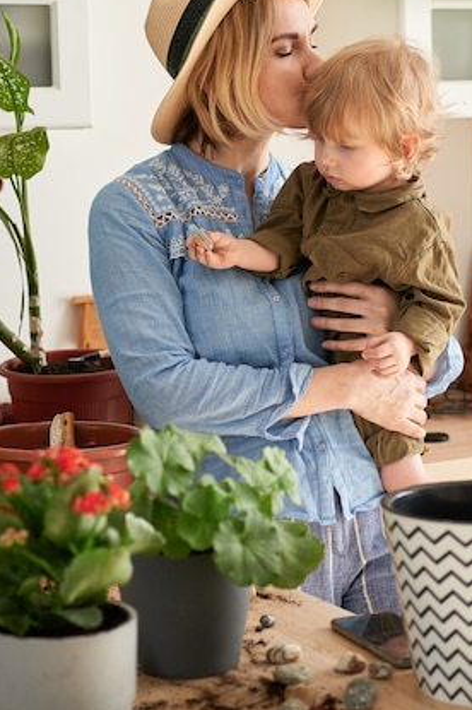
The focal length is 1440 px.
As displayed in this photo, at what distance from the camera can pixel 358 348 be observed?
1875 millimetres

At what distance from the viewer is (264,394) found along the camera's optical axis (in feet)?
5.94

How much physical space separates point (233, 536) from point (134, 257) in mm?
707

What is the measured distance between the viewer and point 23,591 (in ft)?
3.39

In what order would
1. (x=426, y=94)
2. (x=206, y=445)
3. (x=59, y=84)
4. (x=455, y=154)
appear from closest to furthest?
1. (x=206, y=445)
2. (x=426, y=94)
3. (x=59, y=84)
4. (x=455, y=154)

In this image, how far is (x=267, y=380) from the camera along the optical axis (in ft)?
5.96

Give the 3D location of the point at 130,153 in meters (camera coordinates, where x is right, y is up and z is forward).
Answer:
(-0.24, 0.46, 3.30)

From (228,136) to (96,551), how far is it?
102 cm

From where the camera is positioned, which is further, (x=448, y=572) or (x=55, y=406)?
(x=55, y=406)

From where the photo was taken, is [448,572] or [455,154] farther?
[455,154]

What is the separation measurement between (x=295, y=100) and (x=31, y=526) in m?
0.99

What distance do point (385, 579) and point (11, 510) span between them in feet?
3.00

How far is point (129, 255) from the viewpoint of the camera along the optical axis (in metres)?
1.82

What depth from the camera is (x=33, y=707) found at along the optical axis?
40.7 inches

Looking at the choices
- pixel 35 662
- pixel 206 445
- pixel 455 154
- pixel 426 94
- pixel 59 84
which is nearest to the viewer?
pixel 35 662

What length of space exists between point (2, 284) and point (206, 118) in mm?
1341

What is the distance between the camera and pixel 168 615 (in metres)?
1.22

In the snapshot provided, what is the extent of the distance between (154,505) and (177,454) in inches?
2.0

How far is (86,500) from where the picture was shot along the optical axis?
3.43ft

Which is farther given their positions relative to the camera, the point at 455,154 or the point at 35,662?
the point at 455,154

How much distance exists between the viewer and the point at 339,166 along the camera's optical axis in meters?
1.87

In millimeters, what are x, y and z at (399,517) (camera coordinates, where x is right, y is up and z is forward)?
(131, -131, 1172)

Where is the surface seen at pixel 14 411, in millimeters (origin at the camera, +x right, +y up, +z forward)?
(-347, -88, 2252)
